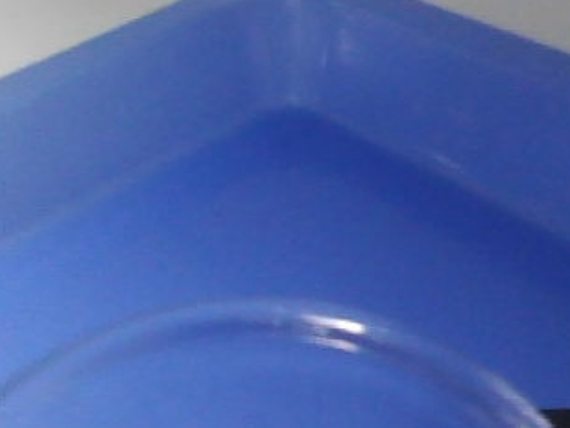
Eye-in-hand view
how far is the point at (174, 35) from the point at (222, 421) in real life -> roughly 0.101 m
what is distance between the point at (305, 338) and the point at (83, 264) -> roughly 0.058 m
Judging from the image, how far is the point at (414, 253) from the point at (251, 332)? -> roughly 0.046 m
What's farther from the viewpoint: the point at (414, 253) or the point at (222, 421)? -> the point at (414, 253)
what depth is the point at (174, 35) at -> roughly 0.230 m
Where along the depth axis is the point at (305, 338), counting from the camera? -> roughly 0.207 m
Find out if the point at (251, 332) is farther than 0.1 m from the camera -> yep
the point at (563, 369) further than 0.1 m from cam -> yep
